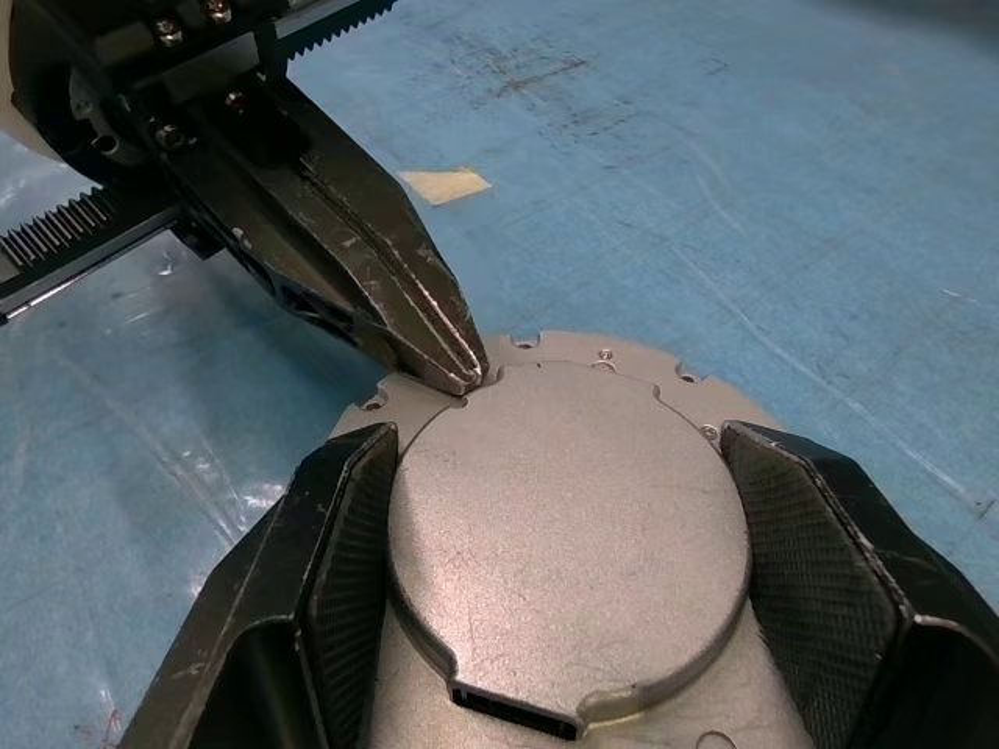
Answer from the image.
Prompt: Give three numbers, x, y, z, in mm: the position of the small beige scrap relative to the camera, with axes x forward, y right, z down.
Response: (228, -18, -70)

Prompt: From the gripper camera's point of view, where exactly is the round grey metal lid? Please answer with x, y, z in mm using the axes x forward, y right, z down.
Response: (89, 11, 21)

